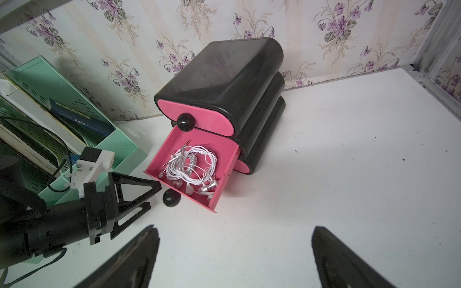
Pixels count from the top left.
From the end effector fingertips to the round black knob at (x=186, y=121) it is 20.9 cm.
